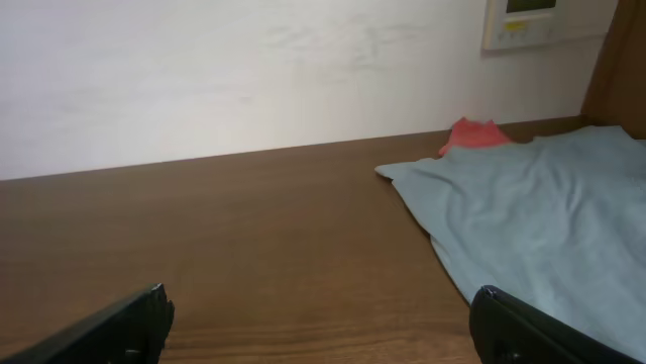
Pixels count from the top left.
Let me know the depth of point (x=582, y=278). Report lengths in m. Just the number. 0.275
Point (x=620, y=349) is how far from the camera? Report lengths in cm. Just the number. 22.1
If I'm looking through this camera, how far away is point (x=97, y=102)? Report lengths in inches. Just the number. 22.2
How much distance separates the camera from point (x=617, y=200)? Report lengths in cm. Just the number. 33.4
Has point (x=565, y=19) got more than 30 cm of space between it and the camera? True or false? True
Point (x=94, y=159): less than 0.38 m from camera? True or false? False
